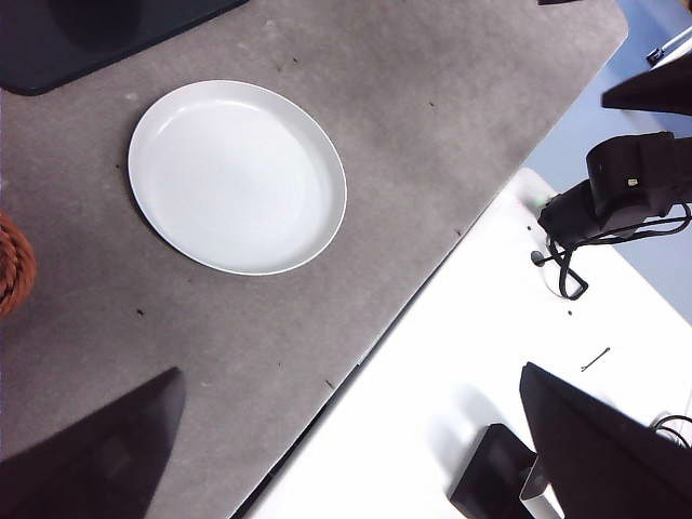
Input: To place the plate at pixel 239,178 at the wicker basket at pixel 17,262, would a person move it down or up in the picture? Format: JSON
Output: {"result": "down"}
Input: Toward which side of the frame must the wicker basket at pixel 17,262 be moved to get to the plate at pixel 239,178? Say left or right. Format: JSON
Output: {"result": "right"}
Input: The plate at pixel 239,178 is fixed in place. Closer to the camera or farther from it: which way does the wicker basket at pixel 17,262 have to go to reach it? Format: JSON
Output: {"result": "farther"}
